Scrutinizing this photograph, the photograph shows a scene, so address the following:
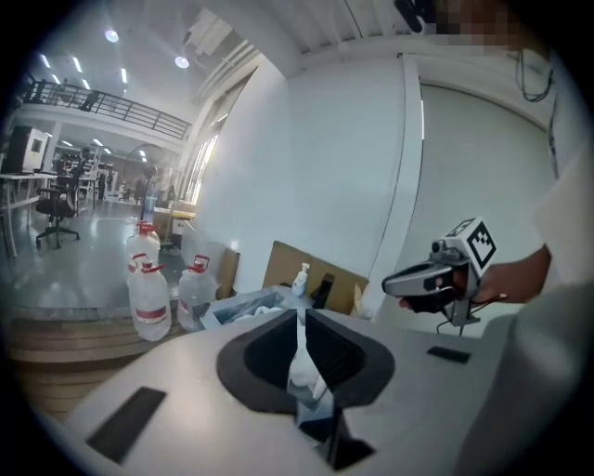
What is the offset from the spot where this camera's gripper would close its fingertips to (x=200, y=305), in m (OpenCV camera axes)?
(-0.345, 0.183, 0.293)

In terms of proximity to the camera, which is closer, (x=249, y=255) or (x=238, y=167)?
(x=249, y=255)

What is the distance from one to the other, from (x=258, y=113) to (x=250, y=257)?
1.550m

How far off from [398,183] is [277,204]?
28.64 inches

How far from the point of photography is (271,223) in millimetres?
964

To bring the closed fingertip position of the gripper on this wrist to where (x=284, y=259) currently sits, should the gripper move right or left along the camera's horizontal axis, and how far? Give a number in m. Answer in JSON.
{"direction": "left", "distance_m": 0.090}

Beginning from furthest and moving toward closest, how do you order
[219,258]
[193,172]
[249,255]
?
1. [193,172]
2. [219,258]
3. [249,255]

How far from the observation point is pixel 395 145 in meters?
0.557

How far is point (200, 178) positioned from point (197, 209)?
1445mm

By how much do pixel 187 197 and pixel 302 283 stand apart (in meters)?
2.775

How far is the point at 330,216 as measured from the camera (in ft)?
2.407

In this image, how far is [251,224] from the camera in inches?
42.61

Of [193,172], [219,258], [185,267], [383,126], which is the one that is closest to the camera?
[383,126]

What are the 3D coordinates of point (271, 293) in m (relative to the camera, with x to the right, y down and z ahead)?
(-0.127, 0.270, 0.647)

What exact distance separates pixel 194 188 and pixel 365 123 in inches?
143.51

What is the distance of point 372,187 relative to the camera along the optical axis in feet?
2.046

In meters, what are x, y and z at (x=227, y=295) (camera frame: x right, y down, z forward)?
(-0.628, 0.518, 1.132)

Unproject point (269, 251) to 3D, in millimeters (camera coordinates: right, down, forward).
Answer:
(-194, 95, 954)

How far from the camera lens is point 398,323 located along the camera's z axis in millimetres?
621

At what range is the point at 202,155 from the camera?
2876 millimetres

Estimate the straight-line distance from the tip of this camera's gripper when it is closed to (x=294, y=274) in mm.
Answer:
717

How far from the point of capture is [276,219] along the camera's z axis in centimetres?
94.3

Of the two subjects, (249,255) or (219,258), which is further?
(219,258)

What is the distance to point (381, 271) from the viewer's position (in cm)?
56.7

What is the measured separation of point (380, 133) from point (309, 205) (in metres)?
0.587

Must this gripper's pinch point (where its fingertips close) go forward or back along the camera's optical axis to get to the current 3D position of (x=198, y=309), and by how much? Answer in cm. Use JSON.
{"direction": "forward", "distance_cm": 27.2}

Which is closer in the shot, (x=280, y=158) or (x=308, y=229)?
(x=308, y=229)
